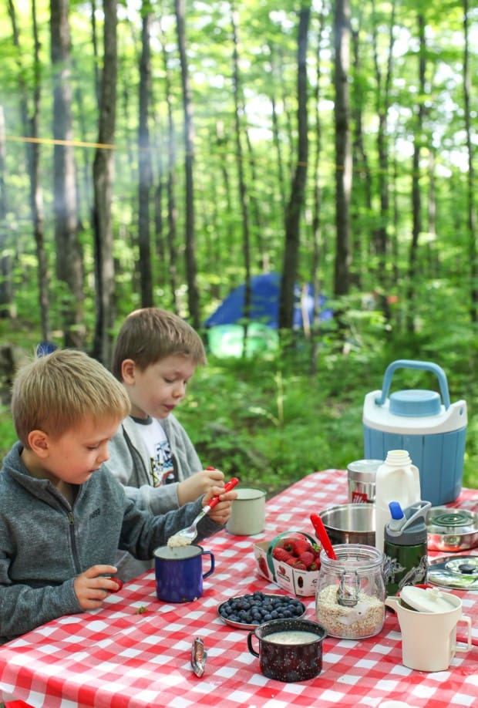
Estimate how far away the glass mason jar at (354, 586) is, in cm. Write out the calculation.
Endpoints: (350, 544), (350, 640)
Physical size: about 17.8 cm
Size in the image = 640 - 544 = 96 px
Focal length: about 750 px
Distance = focal length * physical size / size in the image = 750 * 17.8 / 96 = 139.1 cm
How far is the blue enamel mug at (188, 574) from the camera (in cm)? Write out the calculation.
Endpoints: (154, 569), (214, 569)
Physical size: about 12.8 cm
Size in the image = 214 - 154 = 60 px
Distance = focal length * physical size / size in the image = 750 * 12.8 / 60 = 160.0 cm
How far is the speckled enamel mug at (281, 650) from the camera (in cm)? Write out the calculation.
Endpoints: (247, 648), (322, 648)
Physical size: about 12.3 cm
Size in the image = 322 - 247 = 75 px
Distance = focal length * physical size / size in the image = 750 * 12.3 / 75 = 123.0 cm
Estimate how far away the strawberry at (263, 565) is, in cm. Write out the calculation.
Endpoints: (261, 556), (266, 578)
Physical size: about 5.2 cm
Size in the image = sqrt((266 - 261)^2 + (578 - 556)^2) = 23 px
Distance = focal length * physical size / size in the image = 750 * 5.2 / 23 = 169.6 cm
